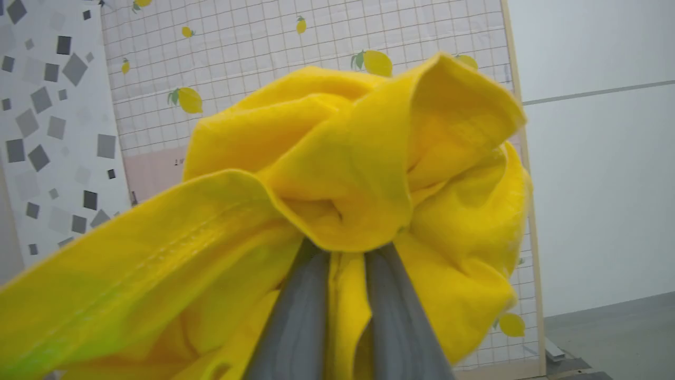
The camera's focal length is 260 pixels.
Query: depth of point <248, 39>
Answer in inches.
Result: 31.1 inches
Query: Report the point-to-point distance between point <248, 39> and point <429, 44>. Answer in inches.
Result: 21.6 inches
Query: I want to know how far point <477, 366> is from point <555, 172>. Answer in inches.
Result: 28.5 inches
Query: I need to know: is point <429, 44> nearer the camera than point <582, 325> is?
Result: yes
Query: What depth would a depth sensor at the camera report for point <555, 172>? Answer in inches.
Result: 36.0 inches
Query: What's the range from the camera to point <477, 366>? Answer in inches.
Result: 31.6 inches
